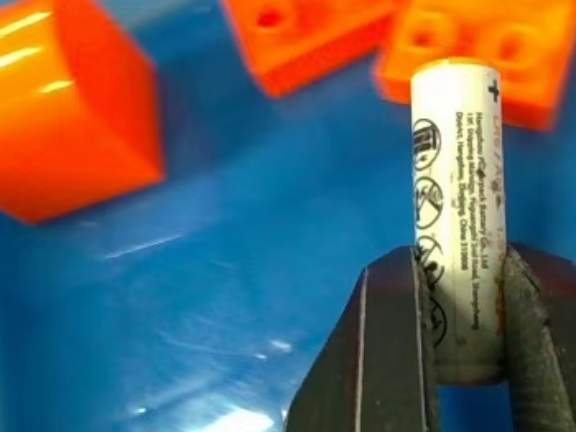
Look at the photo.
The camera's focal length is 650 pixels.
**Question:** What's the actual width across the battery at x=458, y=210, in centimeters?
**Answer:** Roughly 1.3 cm.

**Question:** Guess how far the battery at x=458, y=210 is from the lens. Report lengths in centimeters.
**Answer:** That's 9.3 cm.

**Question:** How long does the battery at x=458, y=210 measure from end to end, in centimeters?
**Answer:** around 4.6 cm

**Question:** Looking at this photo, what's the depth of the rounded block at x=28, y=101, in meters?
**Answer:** It's roughly 0.106 m from the lens.

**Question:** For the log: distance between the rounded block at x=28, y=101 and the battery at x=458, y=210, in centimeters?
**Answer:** Straight line: 7.2 cm.

